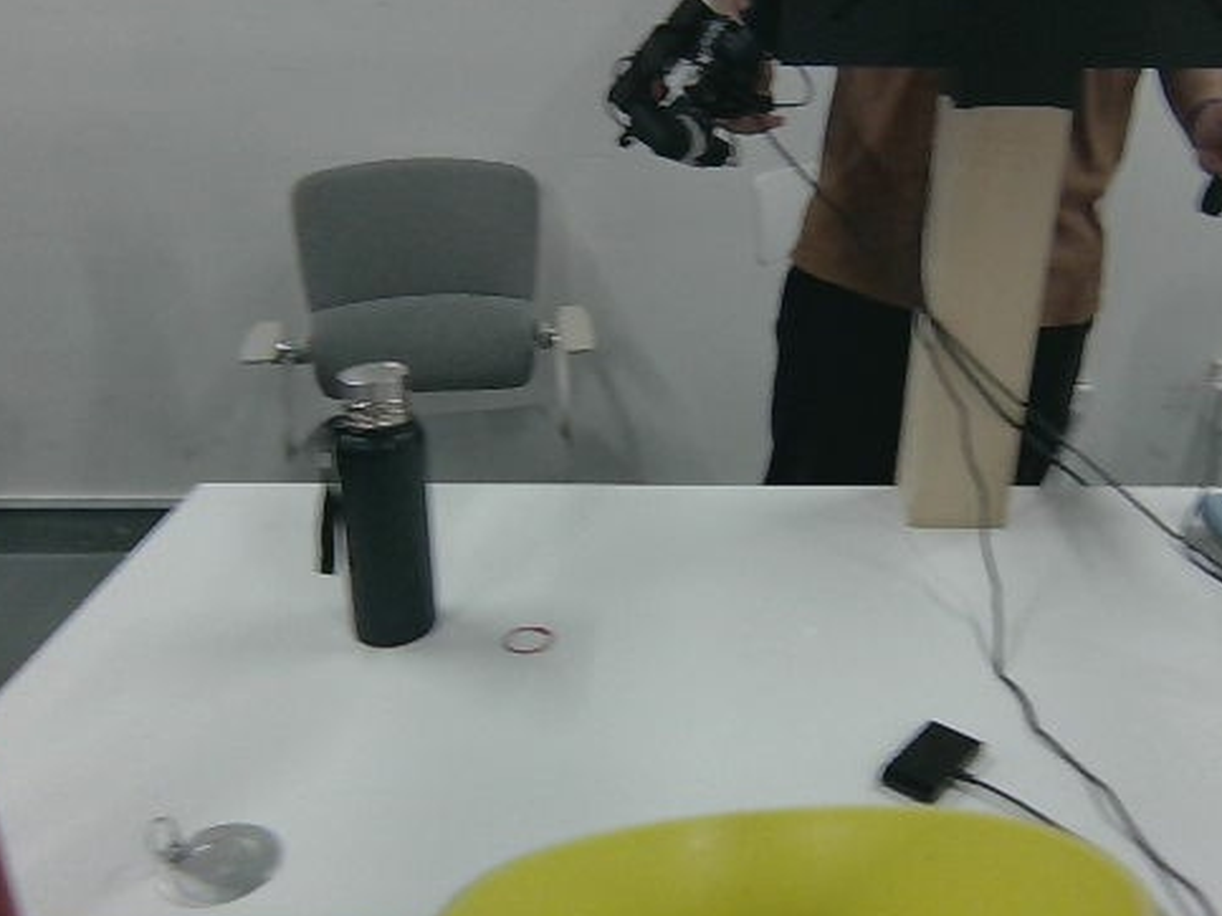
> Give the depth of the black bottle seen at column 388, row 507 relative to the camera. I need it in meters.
0.829 m
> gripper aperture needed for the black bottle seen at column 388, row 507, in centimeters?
5.9 cm
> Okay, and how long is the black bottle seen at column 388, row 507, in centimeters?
20.5 cm
